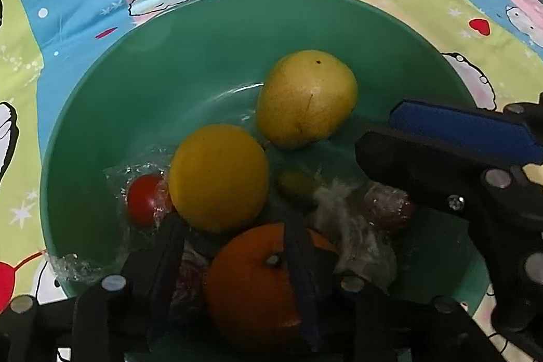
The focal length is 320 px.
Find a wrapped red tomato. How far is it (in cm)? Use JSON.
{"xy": [146, 201], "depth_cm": 17.1}
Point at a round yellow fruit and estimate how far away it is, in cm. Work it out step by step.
Location: (219, 185)
Edge pixels: (218, 124), (218, 233)
Size in pixels = 233 - 124 = 109 px
Real size: about 5.5 cm
Distance from the camera = focal length * real size / size in pixels = 320 * 5.5 / 109 = 16.1 cm
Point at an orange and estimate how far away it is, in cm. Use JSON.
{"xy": [262, 287], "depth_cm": 11.5}
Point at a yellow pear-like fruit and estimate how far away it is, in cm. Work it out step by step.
Location: (306, 100)
Edge pixels: (282, 148), (330, 53)
Size in pixels = sqrt((330 - 282)^2 + (148 - 53)^2) = 106 px
Real size: about 6.2 cm
Distance from the camera = focal length * real size / size in pixels = 320 * 6.2 / 106 = 18.7 cm
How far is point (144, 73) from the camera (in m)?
0.18
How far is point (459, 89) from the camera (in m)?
0.12
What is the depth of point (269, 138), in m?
0.19
